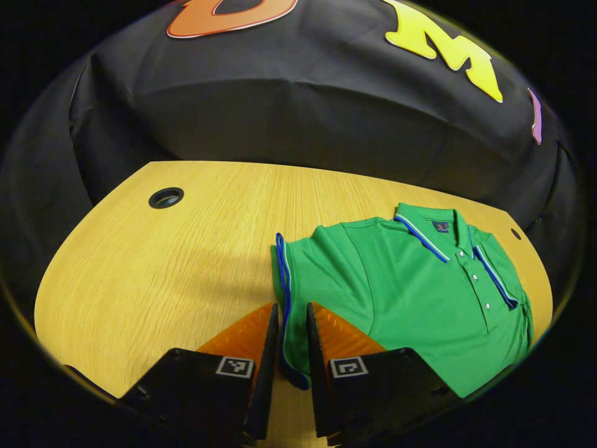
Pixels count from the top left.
camera-to-surface at <384, 166> distance	34.7 centimeters.
camera-to-surface at <342, 295> distance	15.2 centimeters.
camera-to-surface at <326, 193> distance	28.2 centimeters.
camera-to-surface at <336, 282> distance	16.4 centimeters.
camera-to-surface at <344, 262> distance	17.6 centimeters.
